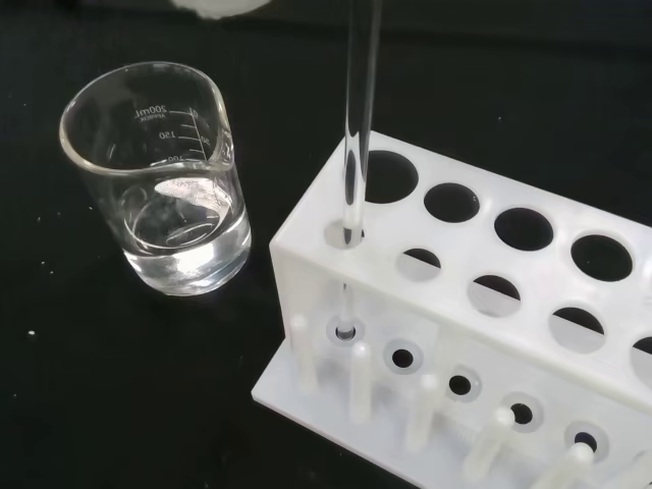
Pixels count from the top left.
<question>Find a white test tube rack. Give the pixel, then the depth in cm.</question>
<answer>(479,275), 22.2 centimetres</answer>
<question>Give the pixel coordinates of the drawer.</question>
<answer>Can't see any drawer</answer>
